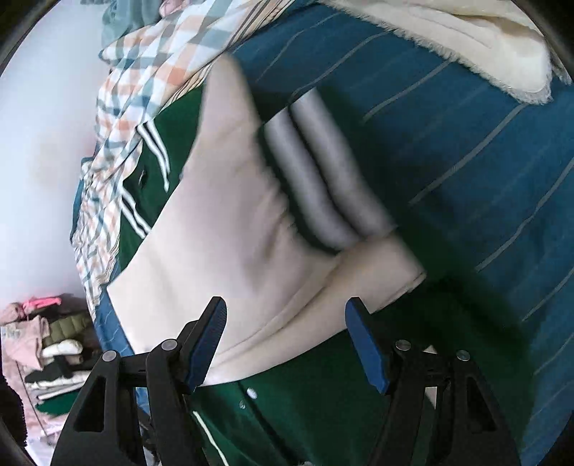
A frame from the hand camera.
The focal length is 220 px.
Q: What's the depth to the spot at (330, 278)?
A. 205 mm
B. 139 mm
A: B
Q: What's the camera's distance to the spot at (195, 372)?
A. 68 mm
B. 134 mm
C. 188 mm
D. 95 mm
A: A
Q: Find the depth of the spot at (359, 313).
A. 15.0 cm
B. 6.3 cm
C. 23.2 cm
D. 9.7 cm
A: D
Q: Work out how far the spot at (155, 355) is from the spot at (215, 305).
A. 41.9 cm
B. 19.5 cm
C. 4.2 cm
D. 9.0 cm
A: C
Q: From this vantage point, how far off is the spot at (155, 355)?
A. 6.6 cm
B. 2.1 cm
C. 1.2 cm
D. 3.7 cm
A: A
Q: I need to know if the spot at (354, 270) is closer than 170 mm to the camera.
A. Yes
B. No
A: A
